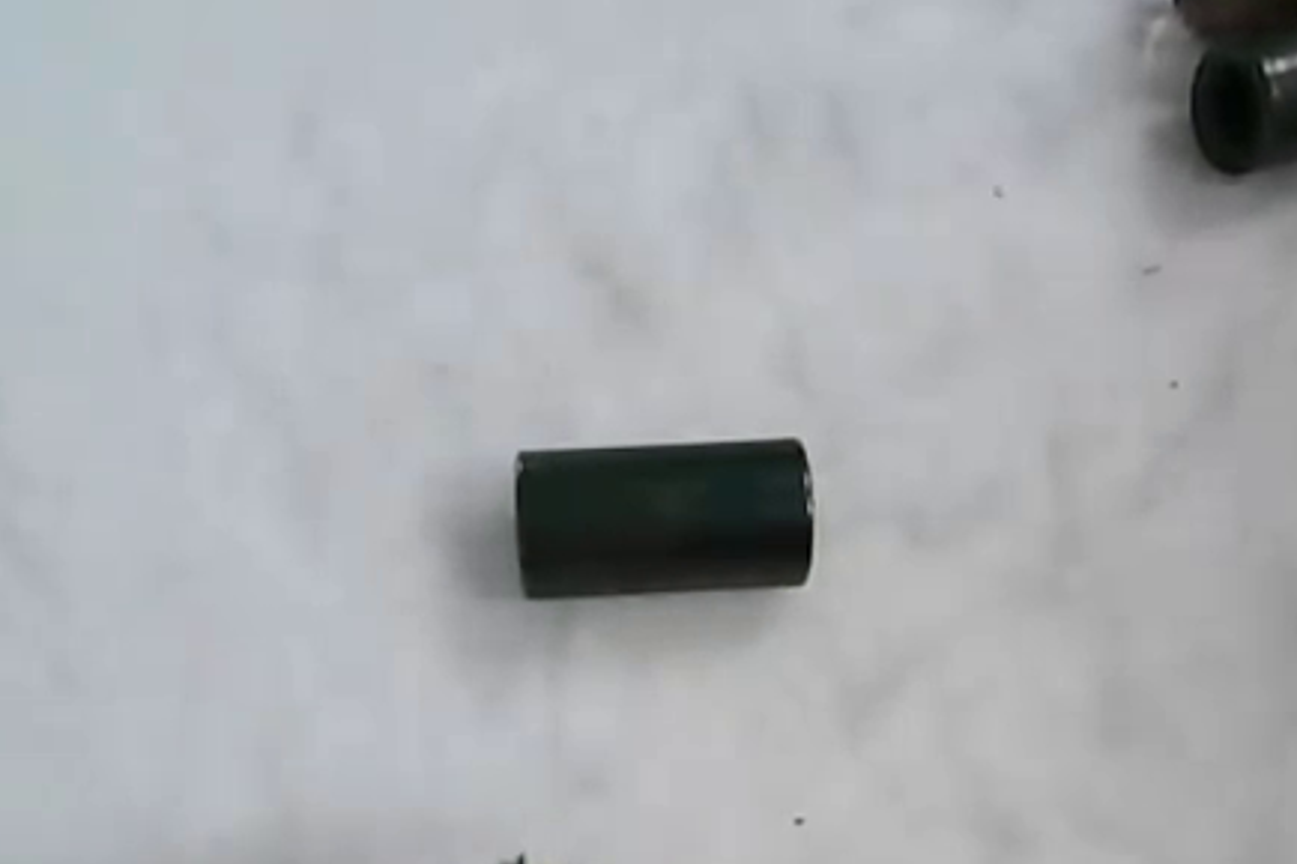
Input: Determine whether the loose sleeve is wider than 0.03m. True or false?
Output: False
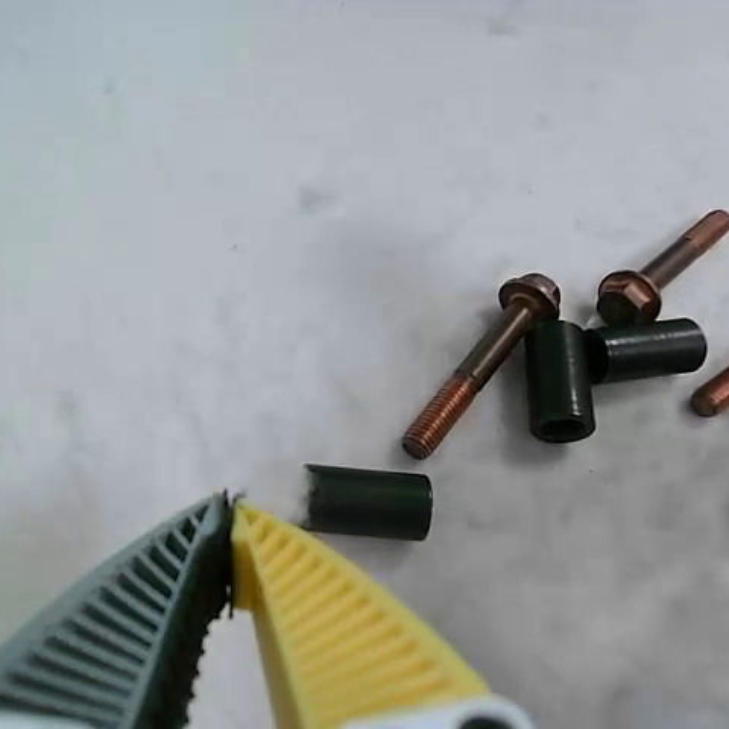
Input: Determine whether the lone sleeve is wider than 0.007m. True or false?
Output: True
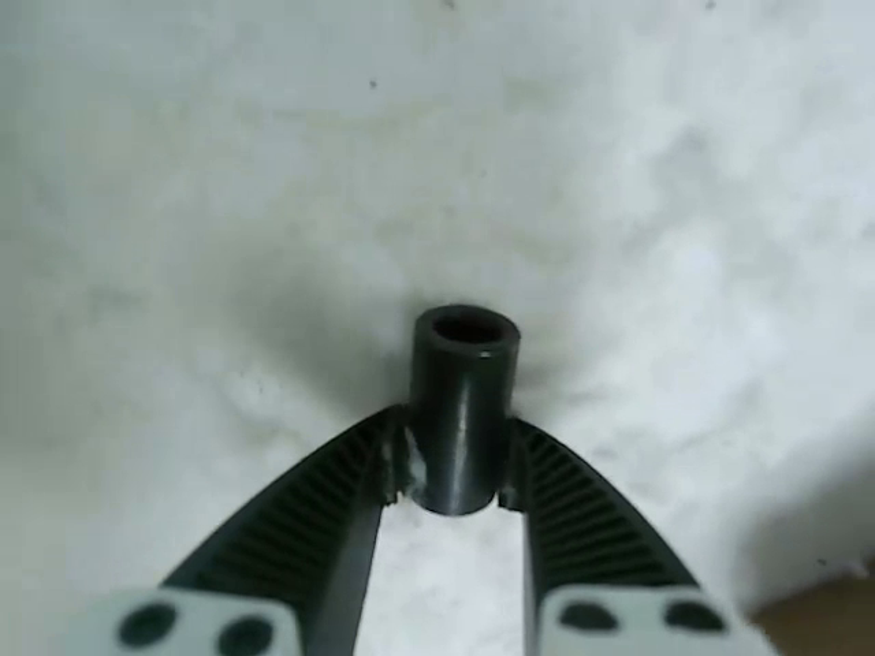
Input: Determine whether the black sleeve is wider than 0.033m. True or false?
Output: False
